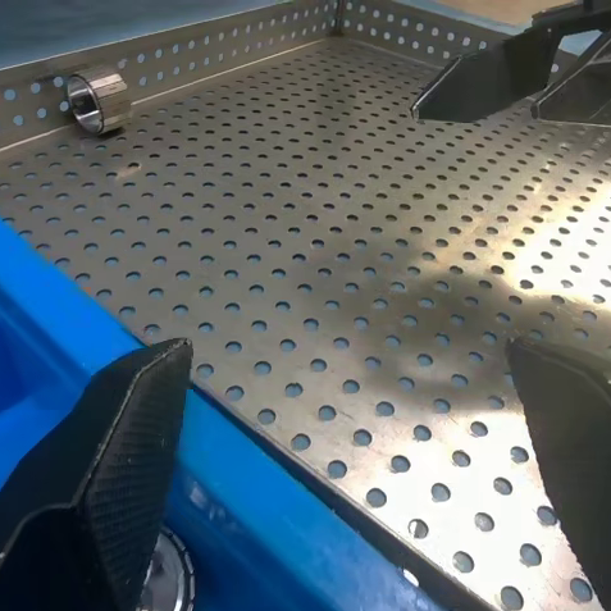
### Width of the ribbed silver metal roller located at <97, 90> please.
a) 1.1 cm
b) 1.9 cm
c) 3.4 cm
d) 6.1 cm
c

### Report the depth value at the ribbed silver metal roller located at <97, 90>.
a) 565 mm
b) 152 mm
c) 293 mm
c

